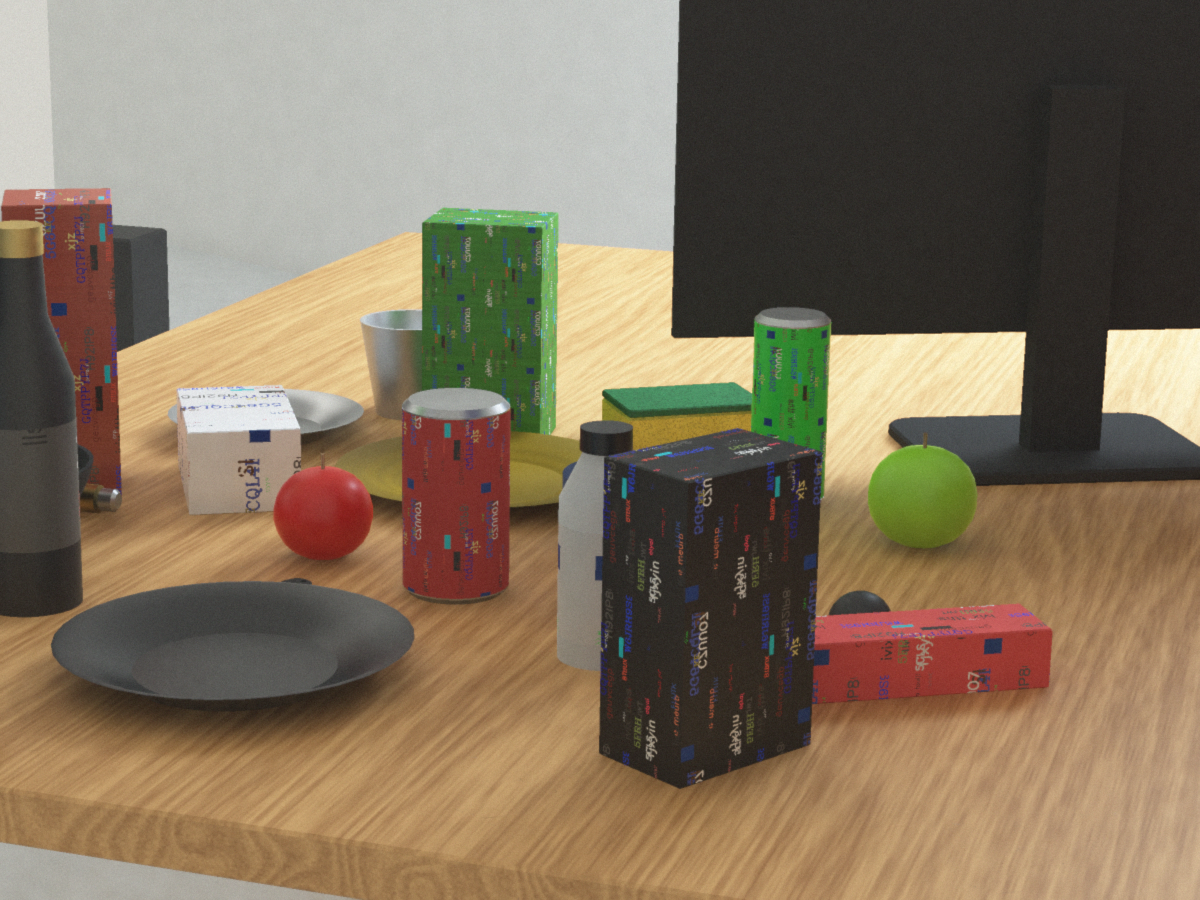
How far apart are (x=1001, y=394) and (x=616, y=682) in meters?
0.889

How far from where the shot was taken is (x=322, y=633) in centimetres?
143.1

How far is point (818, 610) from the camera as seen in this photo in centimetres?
150.9

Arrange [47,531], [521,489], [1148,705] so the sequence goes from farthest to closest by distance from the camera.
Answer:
[521,489] > [47,531] > [1148,705]

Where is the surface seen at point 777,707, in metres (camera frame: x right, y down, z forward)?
(0.091, 0.132, 1.270)

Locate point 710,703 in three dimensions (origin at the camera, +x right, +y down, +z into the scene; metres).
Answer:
(0.055, 0.127, 1.235)

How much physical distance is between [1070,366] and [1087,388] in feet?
0.073

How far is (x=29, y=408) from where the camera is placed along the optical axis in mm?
1441

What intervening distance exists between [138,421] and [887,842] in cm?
92.8

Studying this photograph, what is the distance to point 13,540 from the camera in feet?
4.789

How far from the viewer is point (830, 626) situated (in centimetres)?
137.3

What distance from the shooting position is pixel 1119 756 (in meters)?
1.286

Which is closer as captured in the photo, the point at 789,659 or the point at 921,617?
the point at 789,659

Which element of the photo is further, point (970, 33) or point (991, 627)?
point (970, 33)

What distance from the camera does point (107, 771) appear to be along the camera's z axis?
1244 millimetres

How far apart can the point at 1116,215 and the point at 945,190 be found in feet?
0.440

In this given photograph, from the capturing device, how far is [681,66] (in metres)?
1.757
